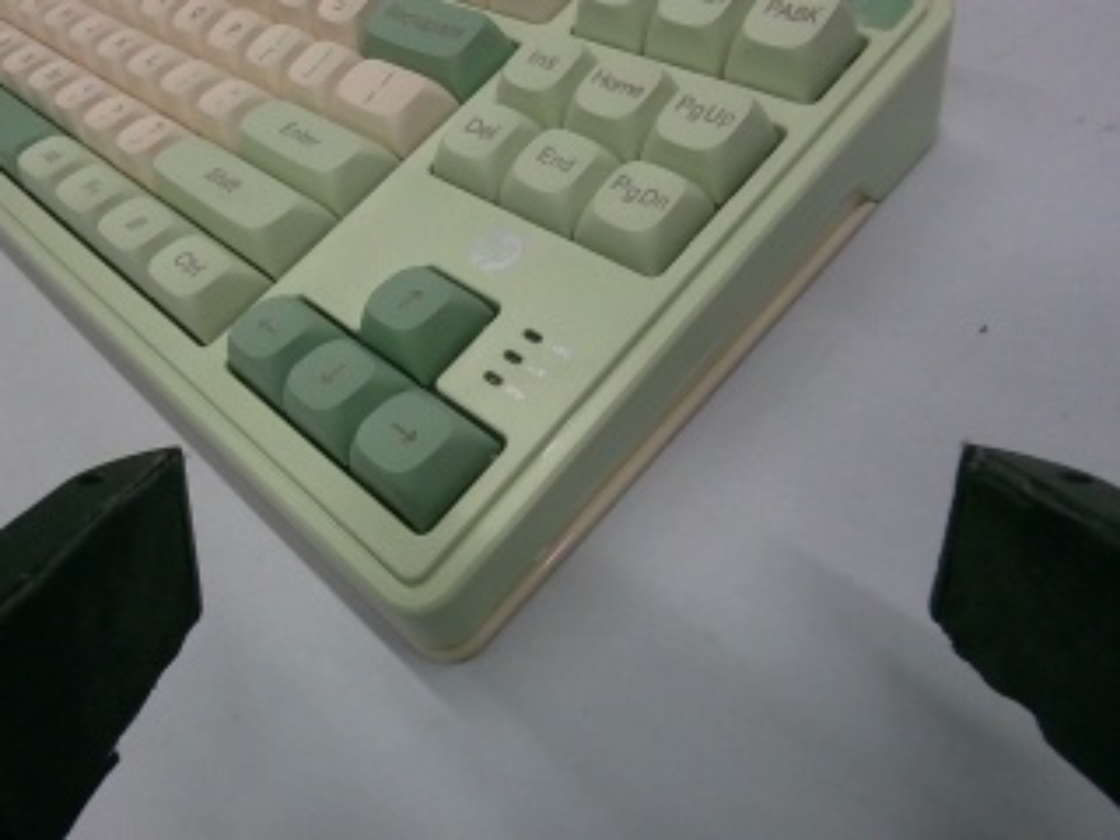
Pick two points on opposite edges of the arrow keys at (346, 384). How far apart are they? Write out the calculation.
Real size ≈ 1.7 cm
Edges: (305, 431), (373, 356)
Size in the image = √((373 − 305)² + (431 − 356)²) = 101 px
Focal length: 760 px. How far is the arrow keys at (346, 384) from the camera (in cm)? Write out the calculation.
Depth = focal length × real size / size in the image = 760 × 1.7 / 101 = 12.8 cm
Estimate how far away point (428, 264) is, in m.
0.142
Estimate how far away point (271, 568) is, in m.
0.141
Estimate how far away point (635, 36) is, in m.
0.155
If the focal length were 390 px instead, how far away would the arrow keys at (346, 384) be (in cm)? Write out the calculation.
Depth = focal length × real size / size in the image = 390 × 1.7 / 101 = 6.6 cm
